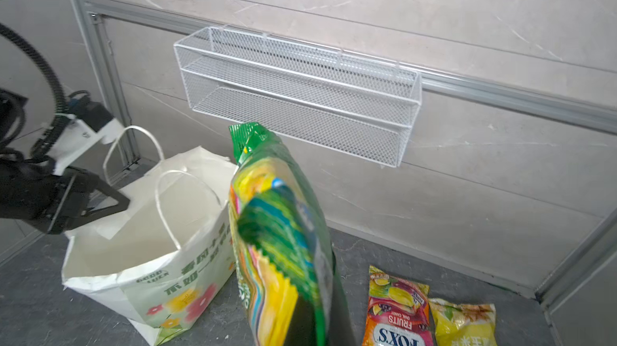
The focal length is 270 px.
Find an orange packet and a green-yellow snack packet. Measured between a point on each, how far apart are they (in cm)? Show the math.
Orange packet: at (397, 326), depth ≈ 50.9 cm
Green-yellow snack packet: at (466, 324), depth ≈ 50.7 cm
Gap across the image ≈ 13.1 cm
Depth gap = 50.9 − 50.7 = 0.2 cm
Distance = √(gap across the image² + depth gap²) = √(13.1² + 0.2²) = 13.1 cm
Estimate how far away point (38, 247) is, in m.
0.56
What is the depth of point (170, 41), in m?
0.62
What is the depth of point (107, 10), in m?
0.62
